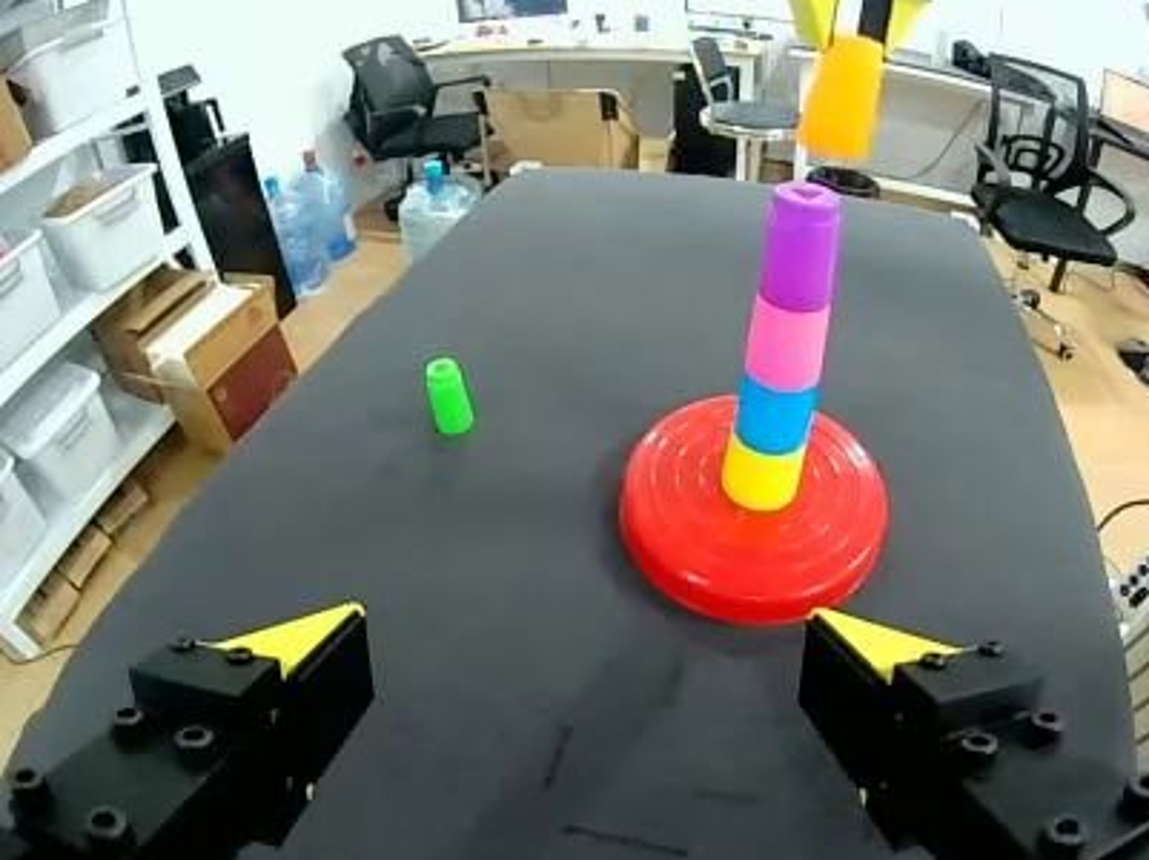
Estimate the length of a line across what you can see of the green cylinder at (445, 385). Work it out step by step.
Actual size ≈ 6.2 cm
Endpoints: (439, 358), (458, 433)
Apparent size = √((458 − 439)² + (433 − 358)²) = 77 px
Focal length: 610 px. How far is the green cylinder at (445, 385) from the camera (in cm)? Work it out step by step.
Depth = focal length × actual size / apparent size = 610 × 6.2 / 77 = 49.1 cm
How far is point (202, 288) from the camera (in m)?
1.55
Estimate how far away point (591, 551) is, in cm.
37.8
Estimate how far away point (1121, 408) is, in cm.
163.4
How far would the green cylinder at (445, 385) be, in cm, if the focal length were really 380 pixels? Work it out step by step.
Depth = focal length × actual size / apparent size = 380 × 6.2 / 77 = 30.6 cm
